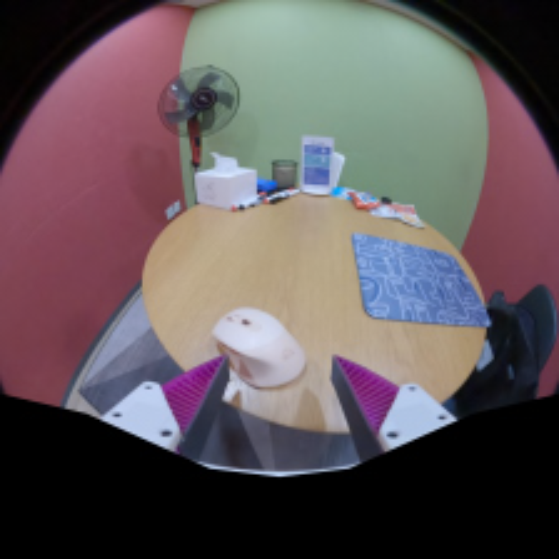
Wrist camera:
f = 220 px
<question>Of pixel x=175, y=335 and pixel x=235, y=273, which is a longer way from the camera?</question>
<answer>pixel x=235, y=273</answer>
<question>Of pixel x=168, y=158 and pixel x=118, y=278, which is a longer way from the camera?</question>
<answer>pixel x=168, y=158</answer>
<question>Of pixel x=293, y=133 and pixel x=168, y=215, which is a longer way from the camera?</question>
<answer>pixel x=168, y=215</answer>
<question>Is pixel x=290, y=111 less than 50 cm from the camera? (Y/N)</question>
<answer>N</answer>
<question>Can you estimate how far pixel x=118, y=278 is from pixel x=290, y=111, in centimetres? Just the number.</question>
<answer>150.9</answer>
